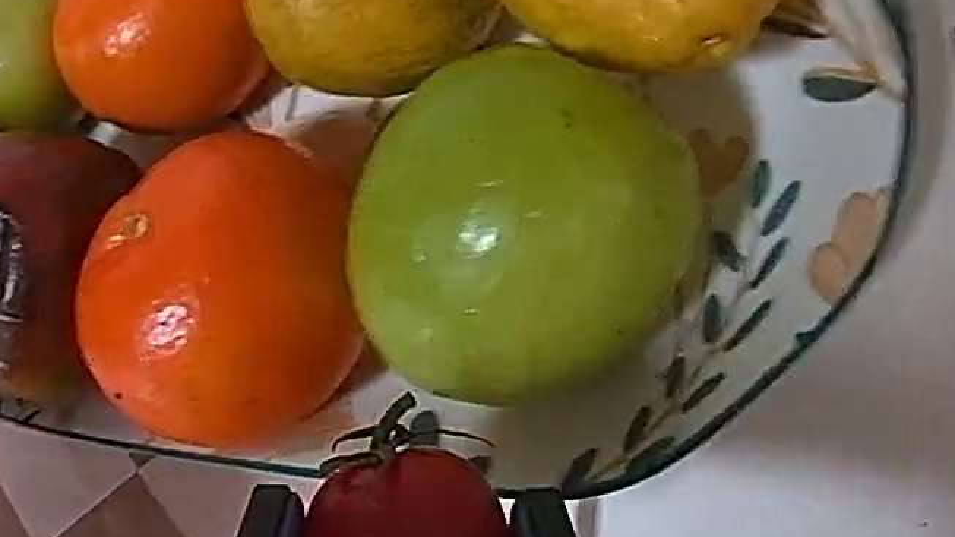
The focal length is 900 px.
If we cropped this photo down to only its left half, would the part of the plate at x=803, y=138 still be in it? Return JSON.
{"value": "no"}
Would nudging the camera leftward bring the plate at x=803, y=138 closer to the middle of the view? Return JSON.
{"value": "no"}
